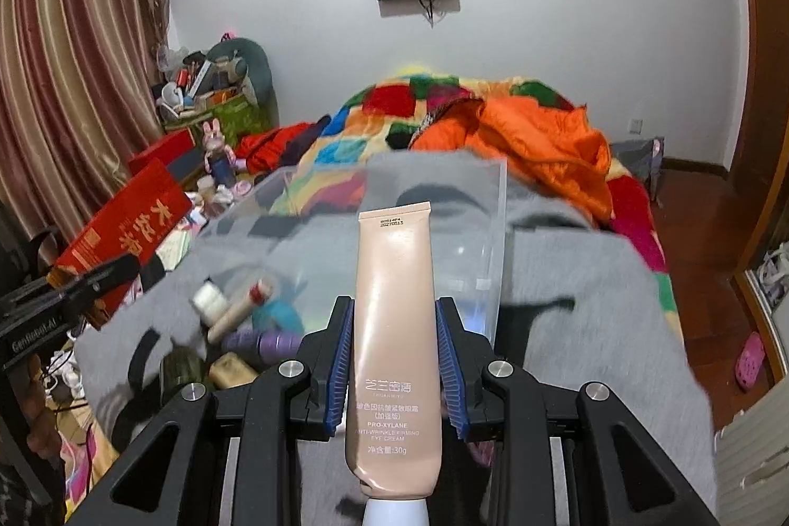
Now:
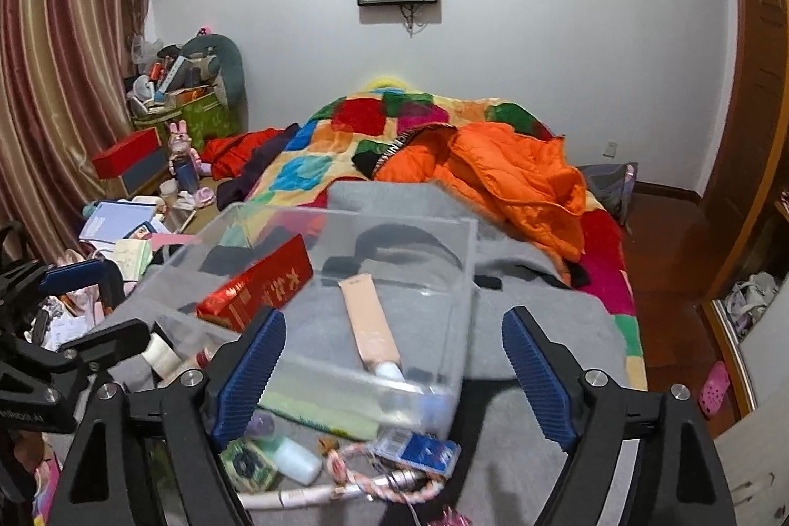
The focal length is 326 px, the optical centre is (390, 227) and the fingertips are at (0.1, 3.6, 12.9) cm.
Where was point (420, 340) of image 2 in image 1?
[459, 275]
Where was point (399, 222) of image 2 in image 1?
[435, 181]
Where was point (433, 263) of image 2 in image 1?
[469, 214]
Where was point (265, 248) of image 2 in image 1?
[310, 217]
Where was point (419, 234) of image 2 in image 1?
[454, 193]
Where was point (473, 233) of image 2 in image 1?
[504, 178]
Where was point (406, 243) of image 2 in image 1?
[442, 201]
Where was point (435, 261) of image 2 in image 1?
[470, 213]
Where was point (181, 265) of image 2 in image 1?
[229, 232]
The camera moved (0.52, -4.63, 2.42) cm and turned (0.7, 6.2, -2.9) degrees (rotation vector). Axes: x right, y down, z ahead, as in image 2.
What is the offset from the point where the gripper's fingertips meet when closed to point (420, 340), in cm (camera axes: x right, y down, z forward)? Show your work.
Match in image 1: (459, 275)
Lens distortion: too large to triangulate
Depth ≈ 25.7 cm
Right of the camera ≈ 2.5 cm
Down from the camera ≈ 9.4 cm
From the fingertips = (right, down, depth) − fingertips = (2.5, 9.4, 25.7) − (0.1, 3.6, 12.9) = (2.4, 5.8, 12.8) cm
Between the fingers? no
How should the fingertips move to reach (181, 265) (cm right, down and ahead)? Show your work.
Match in image 1: (229, 232)
Lens distortion: too large to triangulate
Depth ≈ 25.5 cm
Right of the camera ≈ -19.3 cm
Down from the camera ≈ 3.5 cm
From the fingertips = (right, down, depth) − fingertips = (-19.3, 3.5, 25.5) − (0.1, 3.6, 12.9) = (-19.4, -0.1, 12.6) cm
Between the fingers? no
